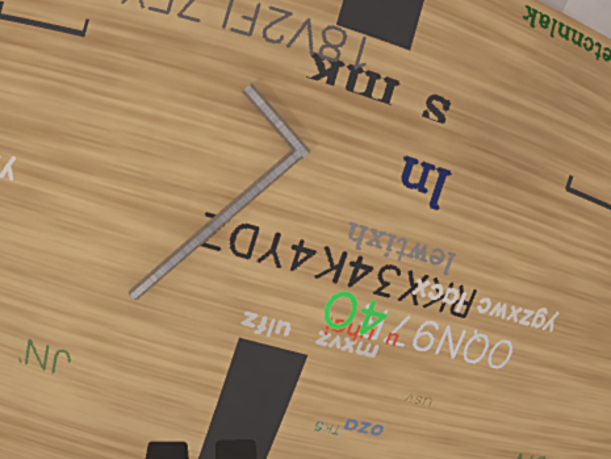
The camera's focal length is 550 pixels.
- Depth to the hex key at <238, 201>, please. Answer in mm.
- 155 mm
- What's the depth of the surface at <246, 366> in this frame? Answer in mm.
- 172 mm
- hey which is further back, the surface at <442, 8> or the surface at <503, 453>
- the surface at <503, 453>
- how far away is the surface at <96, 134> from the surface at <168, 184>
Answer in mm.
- 26 mm
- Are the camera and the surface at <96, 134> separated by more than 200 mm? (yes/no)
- no
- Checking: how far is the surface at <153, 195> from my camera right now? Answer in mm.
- 155 mm
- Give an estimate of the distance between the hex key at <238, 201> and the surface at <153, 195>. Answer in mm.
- 25 mm
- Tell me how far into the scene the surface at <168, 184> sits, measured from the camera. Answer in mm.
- 155 mm
